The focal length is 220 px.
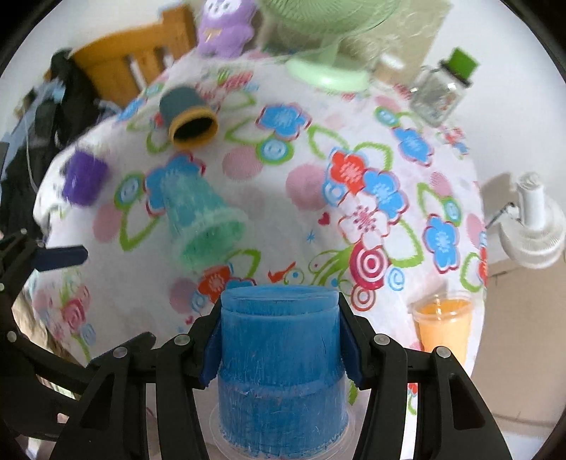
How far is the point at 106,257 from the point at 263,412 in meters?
0.266

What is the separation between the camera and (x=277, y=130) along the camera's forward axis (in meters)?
0.286

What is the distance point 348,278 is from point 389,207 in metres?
0.110

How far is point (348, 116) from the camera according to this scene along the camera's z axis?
1.021 feet

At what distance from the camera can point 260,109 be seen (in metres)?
0.301

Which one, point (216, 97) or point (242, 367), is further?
point (216, 97)

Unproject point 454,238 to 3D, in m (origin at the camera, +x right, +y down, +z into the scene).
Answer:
(0.256, 0.009, 0.251)

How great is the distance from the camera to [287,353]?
2.57 inches

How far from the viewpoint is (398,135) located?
0.310 m

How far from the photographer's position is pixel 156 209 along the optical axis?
235 mm

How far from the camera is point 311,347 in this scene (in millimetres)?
68

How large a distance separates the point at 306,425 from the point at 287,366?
0.028 m

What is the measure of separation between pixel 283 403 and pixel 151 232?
0.769ft

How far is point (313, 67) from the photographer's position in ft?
1.092

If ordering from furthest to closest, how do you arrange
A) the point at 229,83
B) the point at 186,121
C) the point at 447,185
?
the point at 229,83 → the point at 447,185 → the point at 186,121

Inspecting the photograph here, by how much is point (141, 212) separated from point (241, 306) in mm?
233

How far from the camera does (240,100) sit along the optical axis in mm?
308

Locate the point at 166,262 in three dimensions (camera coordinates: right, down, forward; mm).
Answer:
(-128, 34, 214)

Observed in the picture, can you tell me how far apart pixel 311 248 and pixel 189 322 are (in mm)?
152

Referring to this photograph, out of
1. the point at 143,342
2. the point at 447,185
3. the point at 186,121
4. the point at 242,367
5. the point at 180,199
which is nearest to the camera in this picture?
the point at 242,367

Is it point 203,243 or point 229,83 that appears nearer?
point 203,243

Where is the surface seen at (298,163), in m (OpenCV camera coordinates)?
(0.019, -0.085, 0.268)

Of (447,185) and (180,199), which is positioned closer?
(180,199)
